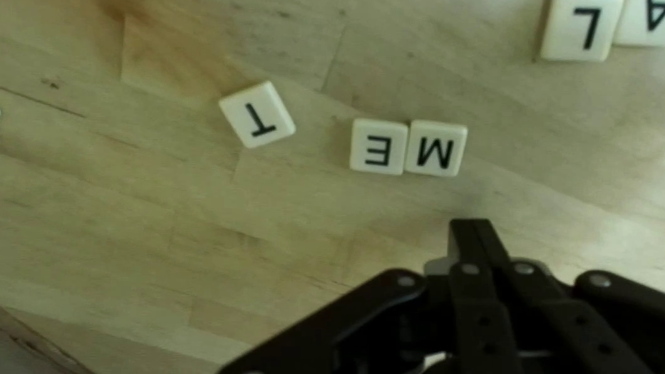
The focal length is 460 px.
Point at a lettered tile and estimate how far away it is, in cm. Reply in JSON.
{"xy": [585, 10], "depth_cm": 12.7}
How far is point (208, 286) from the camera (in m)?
0.20
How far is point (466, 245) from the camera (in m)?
0.14
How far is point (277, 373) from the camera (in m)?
0.09
